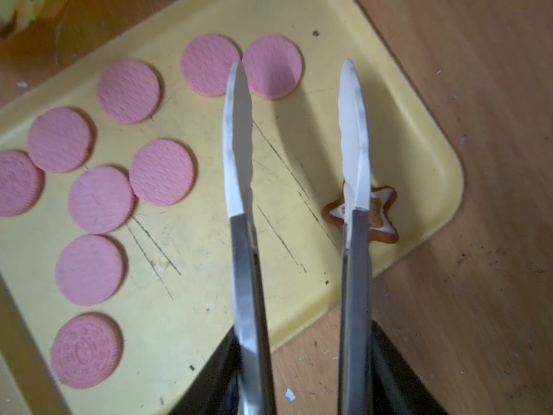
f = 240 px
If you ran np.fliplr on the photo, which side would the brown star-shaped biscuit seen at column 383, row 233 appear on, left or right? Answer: Left
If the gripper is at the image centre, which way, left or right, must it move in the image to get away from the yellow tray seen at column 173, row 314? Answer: Right
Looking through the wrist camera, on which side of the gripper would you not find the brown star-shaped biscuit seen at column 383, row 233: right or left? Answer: Left
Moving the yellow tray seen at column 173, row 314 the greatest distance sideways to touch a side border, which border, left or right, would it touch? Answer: Right
